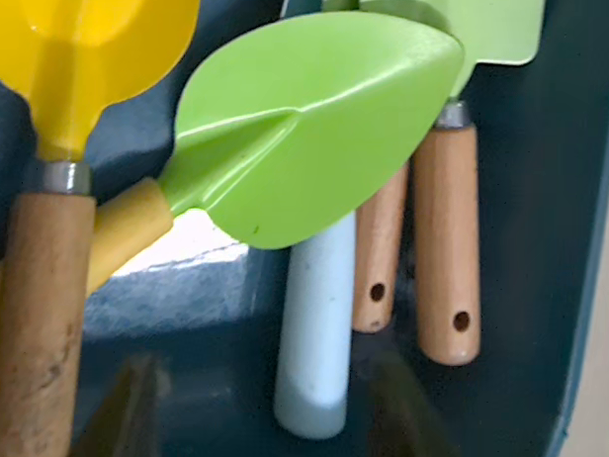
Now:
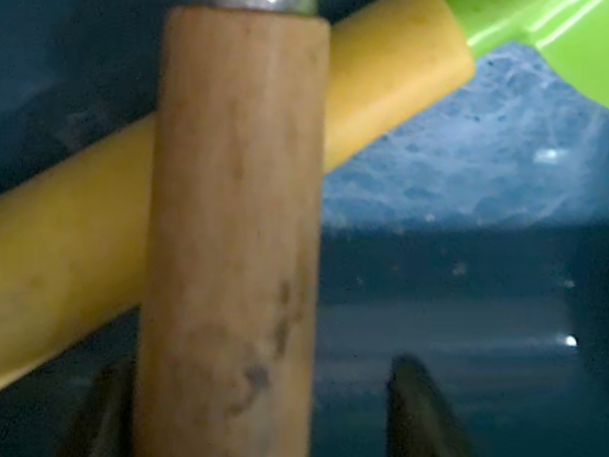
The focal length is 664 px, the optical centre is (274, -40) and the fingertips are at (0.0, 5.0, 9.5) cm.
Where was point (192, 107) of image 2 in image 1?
[31, 240]
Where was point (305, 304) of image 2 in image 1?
[77, 337]
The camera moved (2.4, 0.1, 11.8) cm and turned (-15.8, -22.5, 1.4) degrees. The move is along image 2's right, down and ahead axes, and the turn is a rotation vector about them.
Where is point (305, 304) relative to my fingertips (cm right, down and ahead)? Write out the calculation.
Match in image 1: (77, 337)
Lens distortion: small, but non-square pixels can throw off triangulation
Depth ≈ 7.9 cm
Right of the camera ≈ 0.4 cm
Down from the camera ≈ 3.9 cm
From the fingertips = (right, down, depth) - fingertips = (0.4, 3.9, 7.9) - (0.0, 5.0, 9.5) = (0.4, -1.1, -1.6) cm
Is that point where the fingertips would close? maybe
